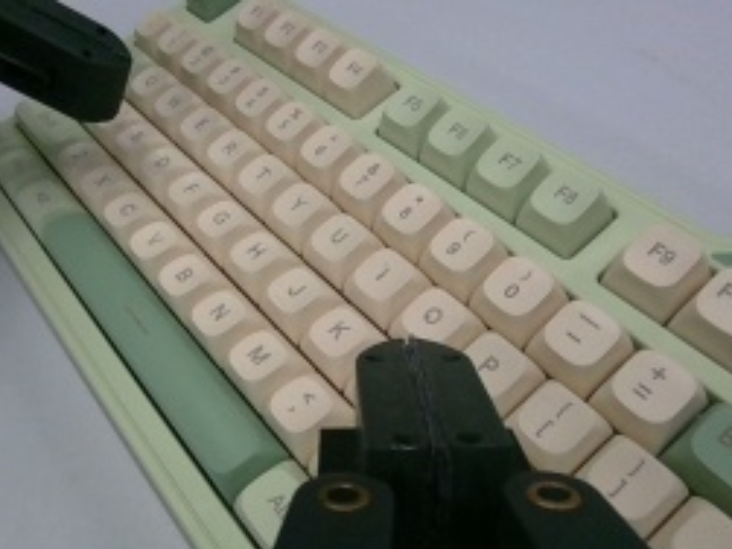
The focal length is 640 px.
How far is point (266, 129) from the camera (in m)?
0.20
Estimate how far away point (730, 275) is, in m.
0.14
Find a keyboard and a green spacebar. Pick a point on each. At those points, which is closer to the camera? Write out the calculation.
Keyboard: at (307, 211), depth ≈ 18.2 cm
Green spacebar: at (231, 442), depth ≈ 15.0 cm
Comparison: 15.0 < 18.2
Closer to the camera: green spacebar
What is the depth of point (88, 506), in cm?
17.8
